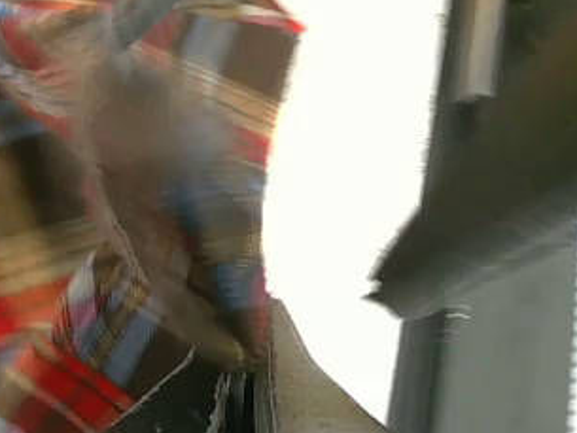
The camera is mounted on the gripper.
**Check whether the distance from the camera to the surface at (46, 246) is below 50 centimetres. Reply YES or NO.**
YES.

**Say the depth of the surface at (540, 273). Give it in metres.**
0.512 metres.

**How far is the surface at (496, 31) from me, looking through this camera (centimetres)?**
54.0 centimetres.

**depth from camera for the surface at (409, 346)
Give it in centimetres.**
45.6 centimetres.

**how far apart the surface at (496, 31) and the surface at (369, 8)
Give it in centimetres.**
10.6 centimetres.

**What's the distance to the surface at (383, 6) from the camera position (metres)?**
0.500 metres.

